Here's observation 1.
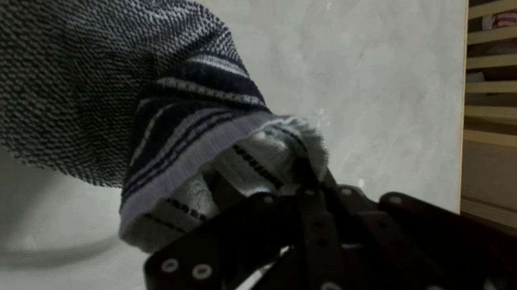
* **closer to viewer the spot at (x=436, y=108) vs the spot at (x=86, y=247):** spot at (x=86, y=247)
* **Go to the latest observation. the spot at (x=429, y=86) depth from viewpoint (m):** 0.399
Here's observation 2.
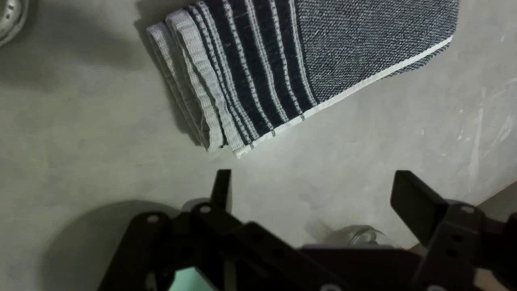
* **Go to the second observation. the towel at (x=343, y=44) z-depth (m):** 0.310
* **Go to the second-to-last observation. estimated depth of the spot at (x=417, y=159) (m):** 0.411
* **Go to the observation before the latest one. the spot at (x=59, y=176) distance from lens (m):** 0.213
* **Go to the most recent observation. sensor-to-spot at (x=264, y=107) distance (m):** 0.298
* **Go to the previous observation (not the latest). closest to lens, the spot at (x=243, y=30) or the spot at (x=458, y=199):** spot at (x=243, y=30)
